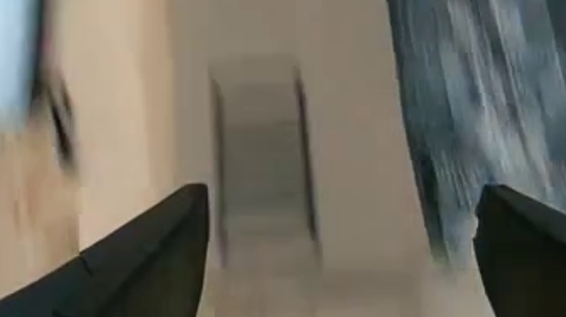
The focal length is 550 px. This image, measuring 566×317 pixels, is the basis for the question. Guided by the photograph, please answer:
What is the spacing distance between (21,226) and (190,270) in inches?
11.28

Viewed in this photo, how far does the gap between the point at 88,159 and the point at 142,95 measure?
52 mm

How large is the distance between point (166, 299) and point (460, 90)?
172 mm

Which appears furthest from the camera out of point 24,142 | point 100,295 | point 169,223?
point 24,142

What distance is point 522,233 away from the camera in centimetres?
8.7

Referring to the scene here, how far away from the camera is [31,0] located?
1.229 feet

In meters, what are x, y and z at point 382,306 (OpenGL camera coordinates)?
(0.055, -0.080, -0.306)

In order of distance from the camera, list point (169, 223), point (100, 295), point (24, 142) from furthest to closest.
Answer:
1. point (24, 142)
2. point (169, 223)
3. point (100, 295)

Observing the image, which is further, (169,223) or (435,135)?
(435,135)

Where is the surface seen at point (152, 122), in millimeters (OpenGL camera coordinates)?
(-81, 23, -347)

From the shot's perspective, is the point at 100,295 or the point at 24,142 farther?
the point at 24,142

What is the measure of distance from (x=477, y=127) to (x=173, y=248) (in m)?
0.165

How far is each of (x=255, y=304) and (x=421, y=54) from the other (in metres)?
0.168

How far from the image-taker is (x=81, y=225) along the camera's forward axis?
0.335m

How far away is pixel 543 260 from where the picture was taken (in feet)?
0.266

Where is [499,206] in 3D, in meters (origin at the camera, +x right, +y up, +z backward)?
(0.038, -0.008, -0.097)

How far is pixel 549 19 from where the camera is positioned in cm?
22.2

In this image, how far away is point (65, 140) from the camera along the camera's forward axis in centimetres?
35.0

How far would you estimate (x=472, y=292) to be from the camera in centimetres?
30.2

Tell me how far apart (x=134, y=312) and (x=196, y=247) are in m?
0.028

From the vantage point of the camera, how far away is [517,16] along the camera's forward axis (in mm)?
225

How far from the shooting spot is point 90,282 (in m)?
0.068
